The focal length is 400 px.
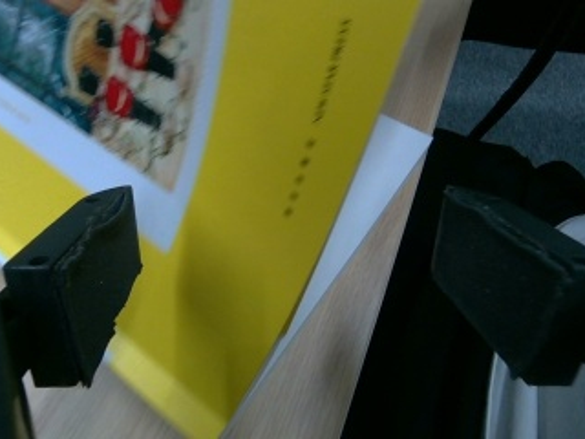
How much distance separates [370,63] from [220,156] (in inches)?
2.20

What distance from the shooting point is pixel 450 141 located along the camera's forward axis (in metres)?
0.336

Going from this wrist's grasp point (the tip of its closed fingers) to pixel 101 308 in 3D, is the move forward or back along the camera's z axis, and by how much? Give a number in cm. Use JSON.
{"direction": "back", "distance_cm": 3.5}

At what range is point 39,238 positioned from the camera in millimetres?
72

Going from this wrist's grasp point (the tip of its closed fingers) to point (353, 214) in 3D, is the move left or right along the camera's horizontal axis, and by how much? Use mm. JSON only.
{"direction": "right", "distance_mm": 24}

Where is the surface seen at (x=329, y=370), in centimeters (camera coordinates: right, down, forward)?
(1.2, 4.9, 13.0)

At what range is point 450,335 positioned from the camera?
219 millimetres

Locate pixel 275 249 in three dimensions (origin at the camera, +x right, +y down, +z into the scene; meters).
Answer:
(-0.006, 0.010, 0.128)

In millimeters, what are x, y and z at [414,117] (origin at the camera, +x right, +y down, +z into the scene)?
(58, -49, 196)

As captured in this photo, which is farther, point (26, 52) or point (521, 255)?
point (26, 52)

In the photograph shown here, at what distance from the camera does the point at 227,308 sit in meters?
0.130

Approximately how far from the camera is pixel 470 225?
0.083 m

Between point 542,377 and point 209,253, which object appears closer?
point 542,377

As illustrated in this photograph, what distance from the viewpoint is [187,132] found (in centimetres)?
13.8

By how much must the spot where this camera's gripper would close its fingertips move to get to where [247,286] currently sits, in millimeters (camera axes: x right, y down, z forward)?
(-16, 16, 17)

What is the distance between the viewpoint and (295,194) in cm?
12.7

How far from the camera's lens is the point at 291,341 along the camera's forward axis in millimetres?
134

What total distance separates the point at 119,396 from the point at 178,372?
0.019m

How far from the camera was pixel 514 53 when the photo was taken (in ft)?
4.129

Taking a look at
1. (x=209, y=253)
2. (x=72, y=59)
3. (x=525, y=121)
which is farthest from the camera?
(x=525, y=121)

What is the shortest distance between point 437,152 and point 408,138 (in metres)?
0.149

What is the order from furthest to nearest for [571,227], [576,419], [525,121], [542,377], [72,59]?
[525,121], [571,227], [576,419], [72,59], [542,377]

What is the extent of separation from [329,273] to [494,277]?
0.075 metres

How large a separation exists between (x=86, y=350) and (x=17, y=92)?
14.6cm

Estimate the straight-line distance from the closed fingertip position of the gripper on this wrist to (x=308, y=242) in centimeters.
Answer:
1.4

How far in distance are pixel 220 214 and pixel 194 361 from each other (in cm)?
4.9
